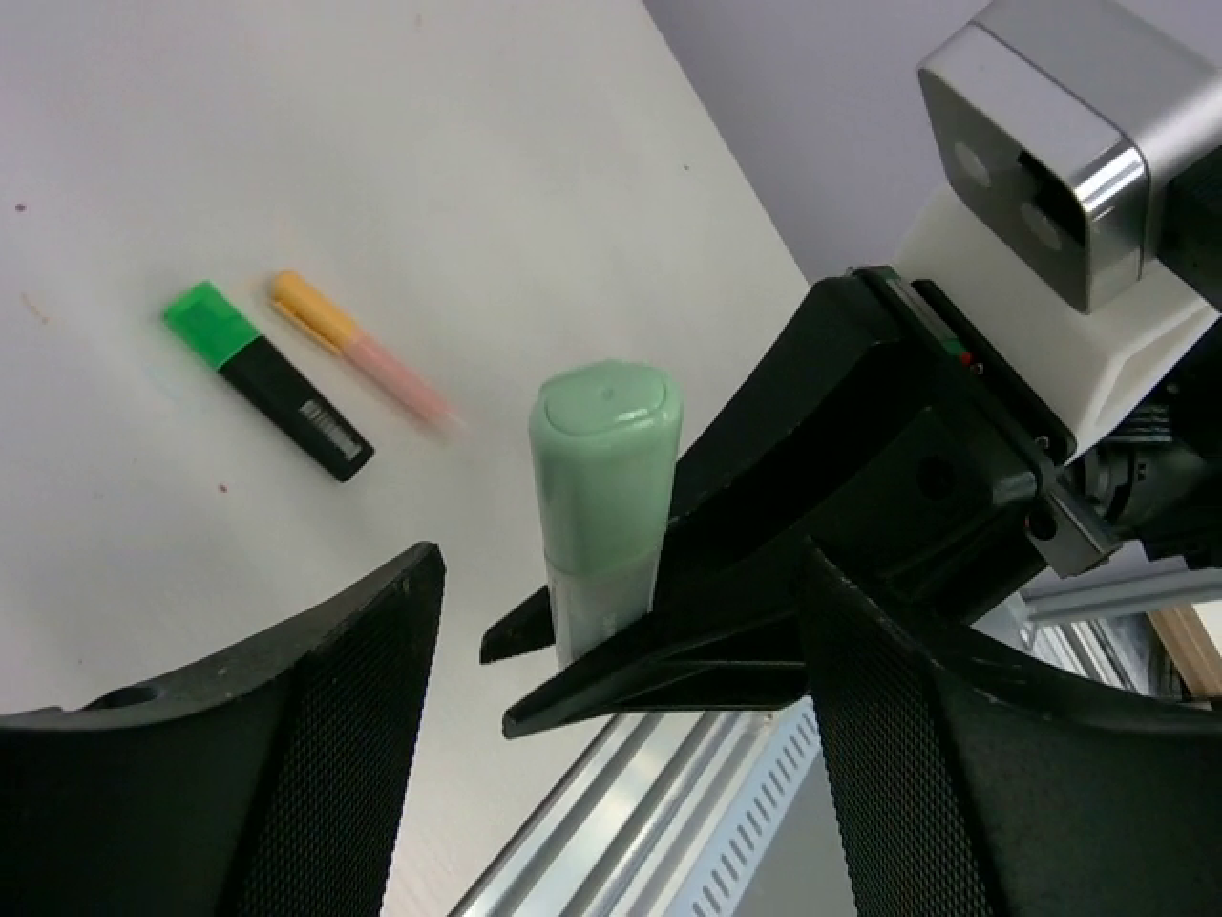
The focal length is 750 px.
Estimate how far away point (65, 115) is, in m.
0.32
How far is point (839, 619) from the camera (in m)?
0.12
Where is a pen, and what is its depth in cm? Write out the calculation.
Pixel: (294, 297)
Endpoints: (275, 281), (443, 420)
Size in pixels = sqrt((443 - 275)^2 + (420 - 281)^2) = 218 px
True size: about 10.3 cm
Distance from the camera = focal length * true size / size in pixels = 750 * 10.3 / 218 = 35.4 cm
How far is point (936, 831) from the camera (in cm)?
8.3
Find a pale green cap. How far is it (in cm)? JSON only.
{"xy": [604, 419], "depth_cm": 10.8}
